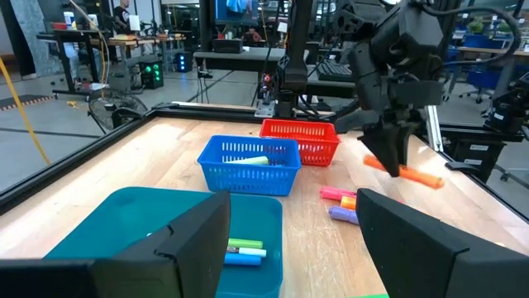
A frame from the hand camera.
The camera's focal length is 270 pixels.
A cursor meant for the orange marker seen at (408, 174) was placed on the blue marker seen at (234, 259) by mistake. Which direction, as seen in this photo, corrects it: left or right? right
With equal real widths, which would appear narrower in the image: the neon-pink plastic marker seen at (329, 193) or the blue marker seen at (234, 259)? the neon-pink plastic marker
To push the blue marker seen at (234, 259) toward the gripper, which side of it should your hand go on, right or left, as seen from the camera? left
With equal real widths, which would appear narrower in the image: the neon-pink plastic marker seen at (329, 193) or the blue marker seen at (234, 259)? the neon-pink plastic marker
